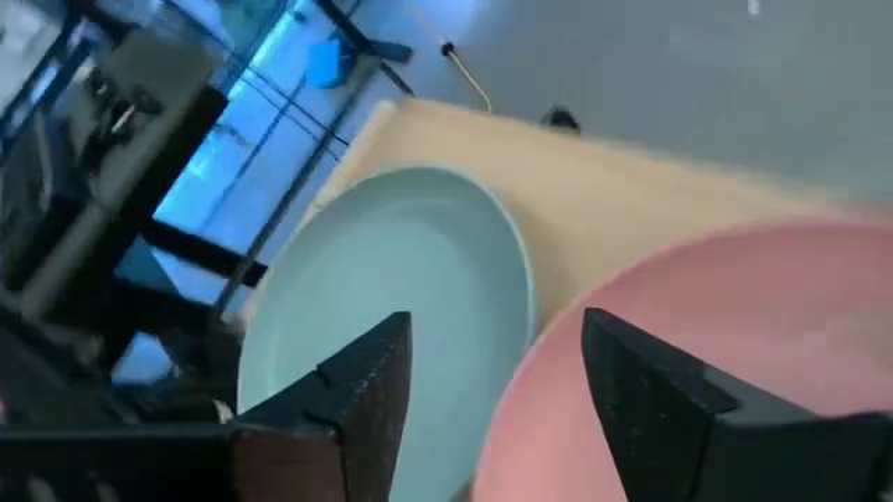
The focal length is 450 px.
How far must the arm move sideways so the gripper is aligned with the pink plate at (x=726, y=347) in inches?
Answer: Close to 3.0 in to the right.
Give the along-axis distance from the fingertip plane to the pink plate at (x=726, y=347). (in inches)
Answer: 1.1 in in the pointing direction.
How much up-down offset separates the pink plate at (x=726, y=347) from the TCP's approach line in the tool frame in inches?
Answer: 1.0 in down.
